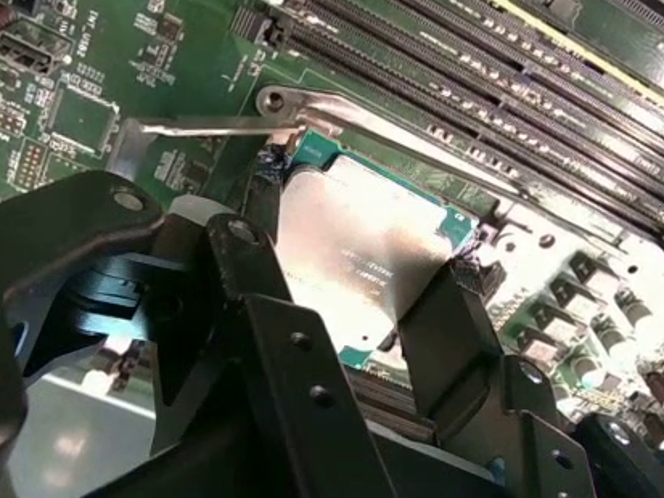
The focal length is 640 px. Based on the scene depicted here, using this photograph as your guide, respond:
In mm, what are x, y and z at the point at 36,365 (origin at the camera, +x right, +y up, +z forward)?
(-49, -19, 102)

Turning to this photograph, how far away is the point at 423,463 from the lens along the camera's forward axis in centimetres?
9.1

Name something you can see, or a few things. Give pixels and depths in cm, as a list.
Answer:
- cpu (352,257): 15.9 cm

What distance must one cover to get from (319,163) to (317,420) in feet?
0.29

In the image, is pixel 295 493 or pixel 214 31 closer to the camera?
pixel 295 493

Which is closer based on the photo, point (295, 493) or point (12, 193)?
point (295, 493)

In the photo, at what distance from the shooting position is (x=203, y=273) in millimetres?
110

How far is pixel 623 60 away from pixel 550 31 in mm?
23

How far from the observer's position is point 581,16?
166 millimetres

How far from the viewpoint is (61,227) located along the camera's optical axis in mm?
92

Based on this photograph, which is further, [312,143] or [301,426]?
[312,143]

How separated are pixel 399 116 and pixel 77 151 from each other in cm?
9.2

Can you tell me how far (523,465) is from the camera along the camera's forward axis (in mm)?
94

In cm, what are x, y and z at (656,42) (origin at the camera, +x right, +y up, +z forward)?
(8.5, 5.4, 17.0)

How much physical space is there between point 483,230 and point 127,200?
11.8 centimetres

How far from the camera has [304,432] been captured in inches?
2.88

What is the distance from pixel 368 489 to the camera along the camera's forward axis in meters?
0.07

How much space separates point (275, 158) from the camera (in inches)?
6.33
